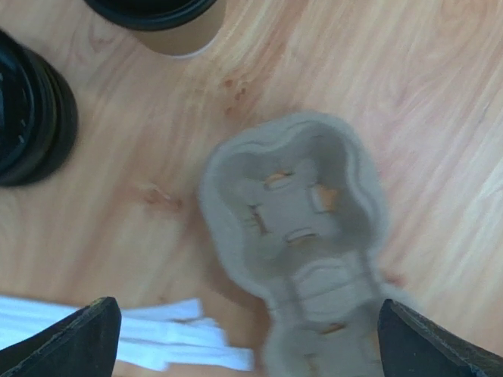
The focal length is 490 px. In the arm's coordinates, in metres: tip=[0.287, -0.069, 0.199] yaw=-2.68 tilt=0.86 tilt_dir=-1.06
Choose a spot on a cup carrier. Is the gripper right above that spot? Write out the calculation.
Cup carrier: at (295, 238)
Where the gripper would land: (264, 282)
Error right in the picture ≈ 0.019 m
Error up in the picture ≈ 0.027 m
Picture right, in the arm's axes = (cos(yaw), sin(yaw)) = (cos(-2.68), sin(-2.68)) = (-0.895, -0.445)
Picture up, in the arm's axes = (-sin(yaw), cos(yaw)) = (0.445, -0.895)
Move = error right × picture right + error up × picture up = 0.019 × (-0.895, -0.445) + 0.027 × (0.445, -0.895) = (-0.005, -0.033) m
Goal = tip + move = (0.287, -0.069) + (-0.005, -0.033) = (0.282, -0.102) m
Distance to move = √((-0.005)² + (-0.033)²) = 0.033 m
Lined up (within 0.02 m)? 0.033 ≥ 0.02, so no
